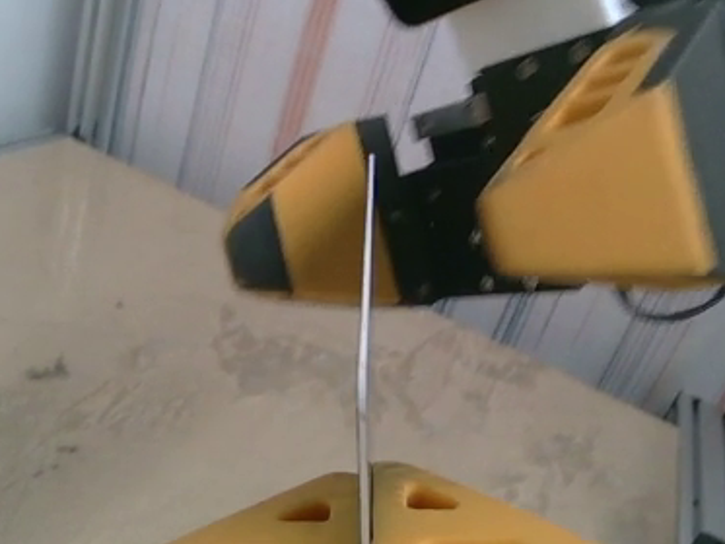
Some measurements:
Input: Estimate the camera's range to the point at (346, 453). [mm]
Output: 539 mm
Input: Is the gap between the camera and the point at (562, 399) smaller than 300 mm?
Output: nope
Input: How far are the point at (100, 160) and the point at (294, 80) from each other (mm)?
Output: 232 mm
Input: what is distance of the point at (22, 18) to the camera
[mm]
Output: 828 mm
